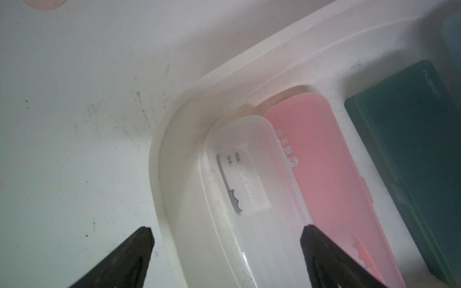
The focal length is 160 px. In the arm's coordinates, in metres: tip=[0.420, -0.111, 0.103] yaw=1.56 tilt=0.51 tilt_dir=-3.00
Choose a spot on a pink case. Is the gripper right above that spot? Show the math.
Pink case: pixel (333, 188)
Where the gripper would land: (235, 191)
Error right in the image ≈ 0.103 m
Error up in the image ≈ 0.008 m
Image right, in the arm's axes = (cos(yaw), sin(yaw)) = (cos(1.56), sin(1.56)) = (0.011, 1.000)
Image up, in the arm's axes = (-sin(yaw), cos(yaw)) = (-1.000, 0.011)
Move = error right × image right + error up × image up = 0.103 × (0.011, 1.000) + 0.008 × (-1.000, 0.011) = (-0.007, 0.103) m
Goal = tip + move = (0.420, -0.111) + (-0.007, 0.103) = (0.413, -0.008) m
Distance to move = √((-0.007)² + 0.103²) = 0.103 m
Lined up (within 0.02 m)? 0.103 ≥ 0.02, so no
